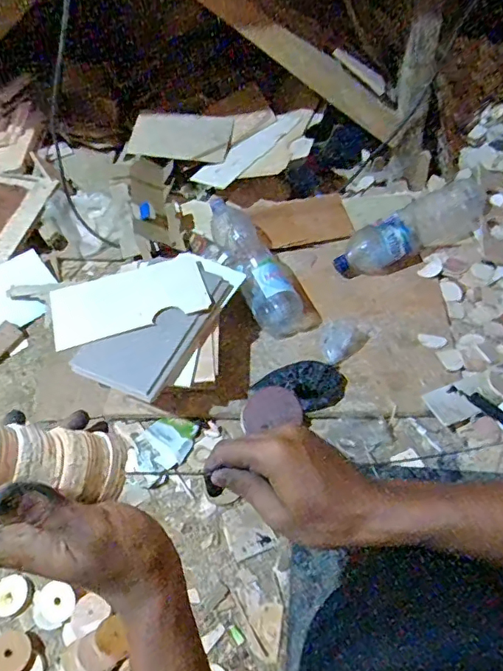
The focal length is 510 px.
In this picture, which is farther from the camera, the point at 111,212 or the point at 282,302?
the point at 111,212

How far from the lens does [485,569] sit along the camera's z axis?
34.7cm

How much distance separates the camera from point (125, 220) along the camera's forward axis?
1.074m

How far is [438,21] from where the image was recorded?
0.877m

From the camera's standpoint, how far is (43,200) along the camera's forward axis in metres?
1.086

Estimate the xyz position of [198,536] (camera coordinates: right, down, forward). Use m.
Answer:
(-0.077, 0.291, 0.737)

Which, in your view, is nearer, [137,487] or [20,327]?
[137,487]

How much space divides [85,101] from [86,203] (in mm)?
288

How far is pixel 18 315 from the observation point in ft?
3.260

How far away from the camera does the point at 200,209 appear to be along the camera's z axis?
1.145 m

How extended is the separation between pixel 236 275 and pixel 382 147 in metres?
0.472

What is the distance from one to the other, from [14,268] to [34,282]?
0.054 m

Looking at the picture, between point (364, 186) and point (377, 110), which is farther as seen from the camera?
point (364, 186)

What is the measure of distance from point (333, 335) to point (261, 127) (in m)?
0.541

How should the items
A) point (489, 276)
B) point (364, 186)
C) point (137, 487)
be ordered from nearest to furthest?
point (137, 487)
point (489, 276)
point (364, 186)

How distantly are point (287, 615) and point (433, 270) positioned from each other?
679mm

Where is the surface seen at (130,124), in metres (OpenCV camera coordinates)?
(-0.291, -0.507, 1.222)

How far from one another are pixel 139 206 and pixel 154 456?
0.542 m

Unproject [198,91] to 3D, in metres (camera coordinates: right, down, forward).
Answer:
(-0.119, -0.550, 1.148)

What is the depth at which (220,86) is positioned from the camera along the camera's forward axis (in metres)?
1.127

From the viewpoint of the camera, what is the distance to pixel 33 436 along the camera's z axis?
0.290m

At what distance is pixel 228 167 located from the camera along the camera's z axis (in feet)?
3.627

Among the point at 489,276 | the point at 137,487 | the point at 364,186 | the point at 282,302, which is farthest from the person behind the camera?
the point at 364,186
